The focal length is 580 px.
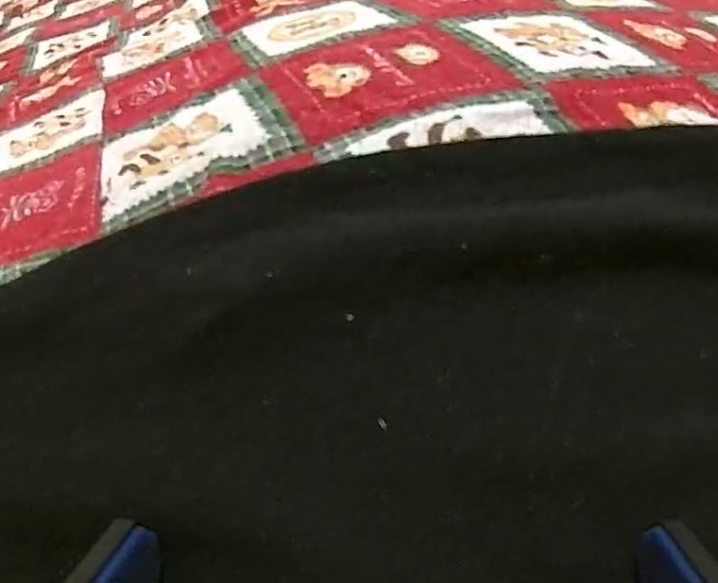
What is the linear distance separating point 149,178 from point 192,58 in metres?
0.148

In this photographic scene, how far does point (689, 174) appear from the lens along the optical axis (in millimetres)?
162

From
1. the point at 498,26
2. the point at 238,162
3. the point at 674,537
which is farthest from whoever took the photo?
the point at 498,26

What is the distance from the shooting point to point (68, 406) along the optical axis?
12.5 centimetres

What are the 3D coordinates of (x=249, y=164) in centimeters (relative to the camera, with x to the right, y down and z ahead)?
(-4.0, -4.7, 20.7)

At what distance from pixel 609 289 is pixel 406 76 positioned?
0.149m

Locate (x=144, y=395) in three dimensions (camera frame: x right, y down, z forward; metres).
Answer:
(-0.050, 0.023, 0.125)

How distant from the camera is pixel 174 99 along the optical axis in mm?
280

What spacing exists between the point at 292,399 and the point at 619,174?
11.8 centimetres

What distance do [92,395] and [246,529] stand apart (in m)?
0.053

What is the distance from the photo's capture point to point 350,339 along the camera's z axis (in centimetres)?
13.1

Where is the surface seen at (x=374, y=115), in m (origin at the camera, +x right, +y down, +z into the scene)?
(0.005, -0.068, 0.218)

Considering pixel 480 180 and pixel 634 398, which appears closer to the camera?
pixel 634 398

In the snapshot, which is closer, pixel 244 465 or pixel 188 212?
pixel 244 465

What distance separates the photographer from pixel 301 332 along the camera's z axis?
0.133 m

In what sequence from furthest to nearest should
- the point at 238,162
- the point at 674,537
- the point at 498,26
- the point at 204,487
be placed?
1. the point at 498,26
2. the point at 238,162
3. the point at 204,487
4. the point at 674,537

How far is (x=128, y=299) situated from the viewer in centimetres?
14.3

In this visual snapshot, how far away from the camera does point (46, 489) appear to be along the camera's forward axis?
11.0cm

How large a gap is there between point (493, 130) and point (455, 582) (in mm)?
158

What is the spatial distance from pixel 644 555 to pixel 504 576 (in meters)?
0.027

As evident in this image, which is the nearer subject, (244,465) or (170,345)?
(244,465)

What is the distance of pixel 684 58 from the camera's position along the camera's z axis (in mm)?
257

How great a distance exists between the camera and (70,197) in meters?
0.224
